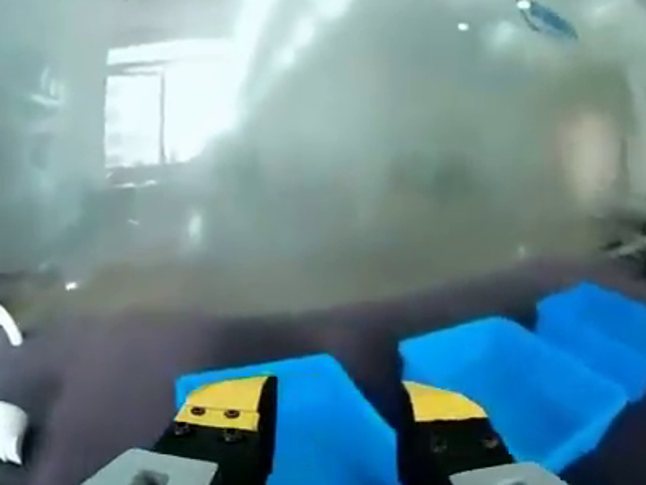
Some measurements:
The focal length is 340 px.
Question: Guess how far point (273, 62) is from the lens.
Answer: Around 37.4 cm.

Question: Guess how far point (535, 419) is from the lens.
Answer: Around 21.0 cm.

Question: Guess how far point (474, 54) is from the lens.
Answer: Around 45.3 cm.

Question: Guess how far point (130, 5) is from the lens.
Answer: Around 29.7 cm.

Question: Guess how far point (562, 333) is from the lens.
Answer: Around 28.8 cm.

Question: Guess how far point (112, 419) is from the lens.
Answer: Around 22.8 cm.

